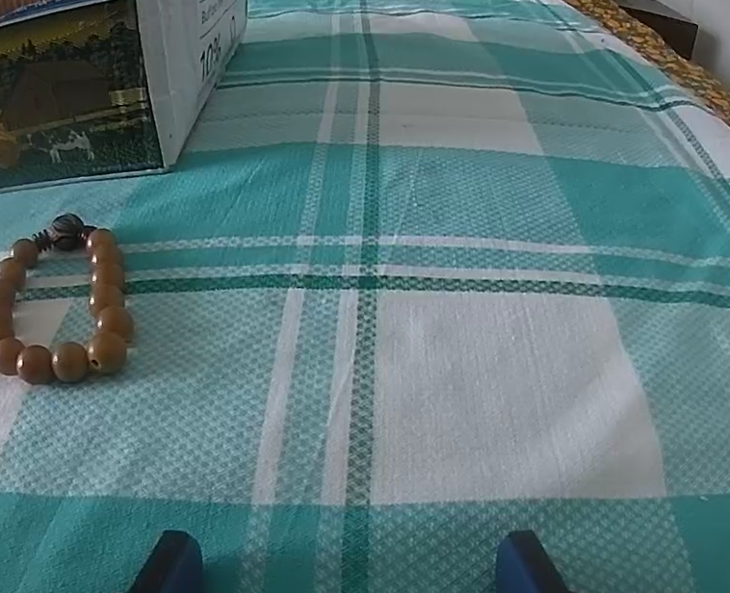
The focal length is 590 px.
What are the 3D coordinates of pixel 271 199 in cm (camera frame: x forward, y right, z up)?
(22.2, -3.5, 3.7)

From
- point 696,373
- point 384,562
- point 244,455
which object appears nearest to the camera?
point 384,562

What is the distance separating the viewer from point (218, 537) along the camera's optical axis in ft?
0.392

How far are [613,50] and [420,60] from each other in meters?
0.171

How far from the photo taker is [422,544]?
0.392 feet

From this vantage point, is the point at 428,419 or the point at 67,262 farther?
the point at 67,262

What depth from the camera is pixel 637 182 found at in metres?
0.245

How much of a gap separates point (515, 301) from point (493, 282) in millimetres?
11

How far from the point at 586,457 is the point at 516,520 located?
0.027 meters

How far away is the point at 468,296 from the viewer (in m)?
0.182

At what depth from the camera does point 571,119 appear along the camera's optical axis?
0.291m

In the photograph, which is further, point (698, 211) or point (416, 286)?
point (698, 211)

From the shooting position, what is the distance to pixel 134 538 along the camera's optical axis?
118mm

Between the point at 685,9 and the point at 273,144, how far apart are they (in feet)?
9.359

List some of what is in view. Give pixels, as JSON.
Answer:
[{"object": "tan bracelet", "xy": [59, 315]}]

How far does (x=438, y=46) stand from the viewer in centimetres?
37.4

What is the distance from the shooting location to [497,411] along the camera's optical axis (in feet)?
0.485

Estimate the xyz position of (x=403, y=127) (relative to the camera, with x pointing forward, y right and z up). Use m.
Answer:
(0.271, 0.018, 0.080)
